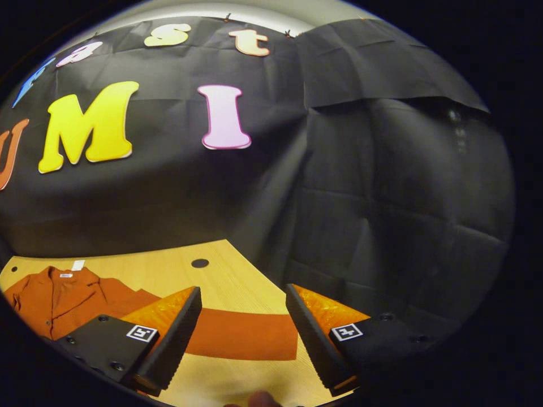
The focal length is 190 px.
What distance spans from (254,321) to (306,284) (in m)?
0.607

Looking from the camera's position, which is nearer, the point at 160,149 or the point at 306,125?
the point at 160,149

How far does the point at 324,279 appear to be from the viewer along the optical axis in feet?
2.421

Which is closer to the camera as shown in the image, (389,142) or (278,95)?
(389,142)

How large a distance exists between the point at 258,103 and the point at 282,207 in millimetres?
511

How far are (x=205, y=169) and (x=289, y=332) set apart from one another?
0.562 meters

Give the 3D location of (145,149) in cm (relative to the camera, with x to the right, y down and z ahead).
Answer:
(-36.7, -19.0, 42.3)

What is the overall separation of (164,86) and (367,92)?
75.6 cm

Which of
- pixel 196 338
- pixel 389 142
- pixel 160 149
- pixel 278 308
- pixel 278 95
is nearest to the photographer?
pixel 196 338

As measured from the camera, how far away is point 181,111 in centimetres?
46.7

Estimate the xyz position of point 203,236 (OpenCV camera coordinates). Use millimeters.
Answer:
(-251, 138, 628)

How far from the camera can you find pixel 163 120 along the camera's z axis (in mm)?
438

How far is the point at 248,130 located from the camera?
0.622 meters

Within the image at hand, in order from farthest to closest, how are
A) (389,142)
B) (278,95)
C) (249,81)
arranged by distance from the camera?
(278,95) > (249,81) > (389,142)

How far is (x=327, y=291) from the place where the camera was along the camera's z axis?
721 millimetres

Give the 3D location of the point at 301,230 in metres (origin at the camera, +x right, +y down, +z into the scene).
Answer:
(0.141, 0.144, 0.833)

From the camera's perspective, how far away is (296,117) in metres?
0.727

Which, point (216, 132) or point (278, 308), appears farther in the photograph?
point (216, 132)

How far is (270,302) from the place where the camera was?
0.340m

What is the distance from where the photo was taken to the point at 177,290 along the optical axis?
0.346m

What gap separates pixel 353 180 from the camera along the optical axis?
2.124ft

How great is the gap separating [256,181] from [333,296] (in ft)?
2.212

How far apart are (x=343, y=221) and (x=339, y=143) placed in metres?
0.357
